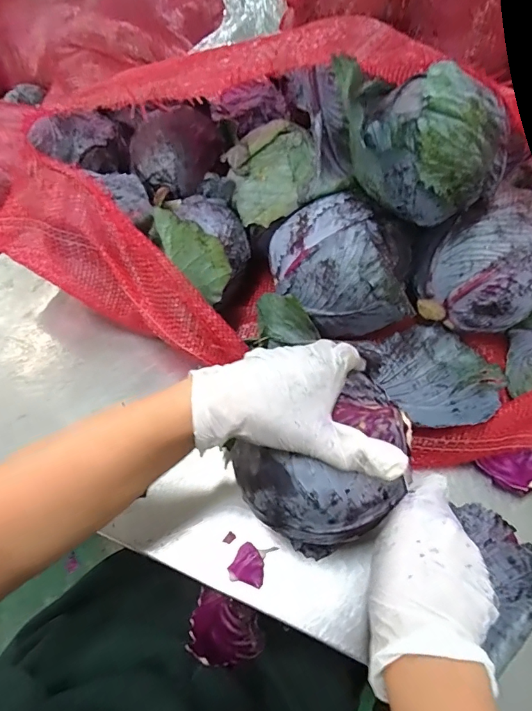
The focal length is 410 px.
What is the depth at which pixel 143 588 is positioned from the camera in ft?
1.566

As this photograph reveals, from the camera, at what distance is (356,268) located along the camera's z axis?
16.41 inches

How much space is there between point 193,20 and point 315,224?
1.025 metres

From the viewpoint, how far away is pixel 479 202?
1.409 feet

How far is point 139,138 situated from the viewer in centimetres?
53.9

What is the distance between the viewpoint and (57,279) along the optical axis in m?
0.493

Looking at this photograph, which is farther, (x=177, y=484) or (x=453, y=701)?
(x=177, y=484)

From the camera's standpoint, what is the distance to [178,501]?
41.4 cm

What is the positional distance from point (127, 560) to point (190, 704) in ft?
0.602

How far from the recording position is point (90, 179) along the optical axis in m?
0.473

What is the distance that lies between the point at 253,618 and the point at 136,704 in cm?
14.6

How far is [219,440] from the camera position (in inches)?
10.80

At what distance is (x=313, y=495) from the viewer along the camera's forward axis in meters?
0.293

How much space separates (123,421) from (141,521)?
0.170m

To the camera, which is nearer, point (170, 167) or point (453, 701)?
point (453, 701)

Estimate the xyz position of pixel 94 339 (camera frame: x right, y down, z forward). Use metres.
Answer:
(-0.216, -0.020, 0.523)

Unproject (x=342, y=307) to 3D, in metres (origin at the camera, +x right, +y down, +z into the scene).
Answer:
(0.079, -0.050, 0.431)

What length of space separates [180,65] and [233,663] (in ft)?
2.249

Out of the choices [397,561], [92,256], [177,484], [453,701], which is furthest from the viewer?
[92,256]

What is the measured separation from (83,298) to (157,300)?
0.116 meters

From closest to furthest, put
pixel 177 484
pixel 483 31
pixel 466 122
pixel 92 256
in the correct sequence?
pixel 466 122 < pixel 177 484 < pixel 92 256 < pixel 483 31

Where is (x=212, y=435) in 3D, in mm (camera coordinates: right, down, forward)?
(-35, 52, 269)
